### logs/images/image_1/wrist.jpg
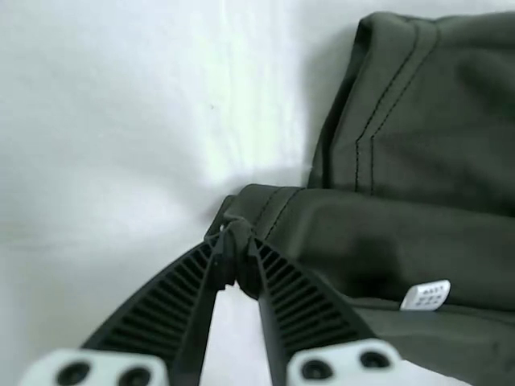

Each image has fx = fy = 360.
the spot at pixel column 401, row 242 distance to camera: 146 millimetres
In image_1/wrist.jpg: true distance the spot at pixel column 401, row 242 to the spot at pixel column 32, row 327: 179 millimetres
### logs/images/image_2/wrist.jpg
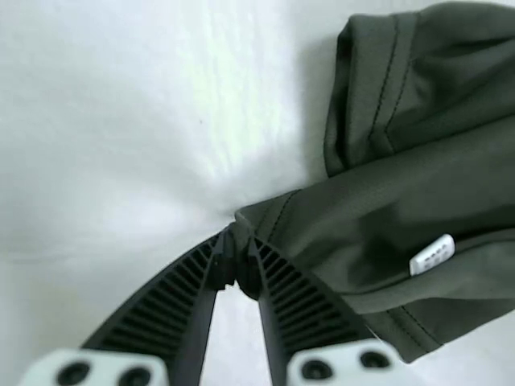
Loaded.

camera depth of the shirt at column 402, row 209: 143 millimetres
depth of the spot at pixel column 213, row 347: 185 millimetres
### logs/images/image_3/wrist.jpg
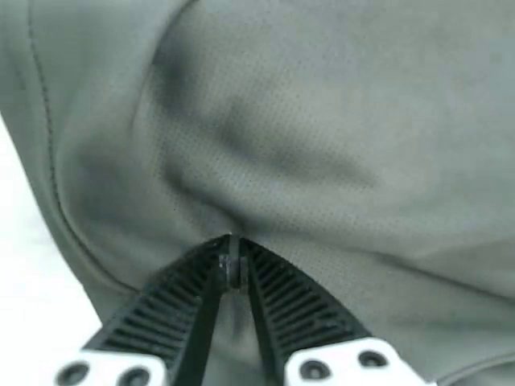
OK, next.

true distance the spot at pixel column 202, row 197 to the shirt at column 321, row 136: 42 millimetres
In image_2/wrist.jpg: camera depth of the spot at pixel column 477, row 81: 128 millimetres
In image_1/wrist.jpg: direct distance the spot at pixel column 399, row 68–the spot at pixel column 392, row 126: 21 millimetres
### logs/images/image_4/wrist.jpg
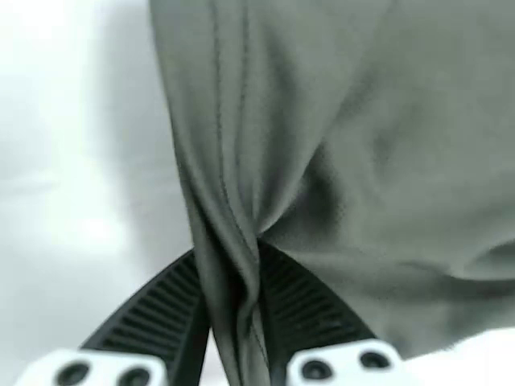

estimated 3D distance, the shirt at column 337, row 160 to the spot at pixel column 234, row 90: 39 millimetres
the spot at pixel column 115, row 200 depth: 127 millimetres
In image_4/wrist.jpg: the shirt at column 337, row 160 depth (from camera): 115 millimetres
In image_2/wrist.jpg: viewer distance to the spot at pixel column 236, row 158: 146 millimetres
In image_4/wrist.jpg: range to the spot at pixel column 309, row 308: 92 millimetres
